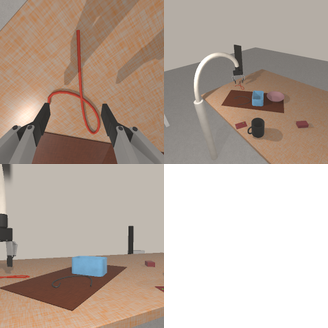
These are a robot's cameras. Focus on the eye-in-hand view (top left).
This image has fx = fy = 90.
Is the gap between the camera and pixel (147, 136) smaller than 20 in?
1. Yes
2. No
1

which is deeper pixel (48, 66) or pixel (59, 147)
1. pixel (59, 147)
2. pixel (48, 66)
1

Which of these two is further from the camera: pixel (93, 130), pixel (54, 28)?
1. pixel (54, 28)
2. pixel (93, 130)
2

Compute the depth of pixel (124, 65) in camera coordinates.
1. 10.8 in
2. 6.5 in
2

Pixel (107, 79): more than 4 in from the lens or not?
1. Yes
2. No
1

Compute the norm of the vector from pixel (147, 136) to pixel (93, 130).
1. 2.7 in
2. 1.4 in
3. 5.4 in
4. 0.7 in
3

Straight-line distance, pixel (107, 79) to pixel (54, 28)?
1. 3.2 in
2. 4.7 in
2

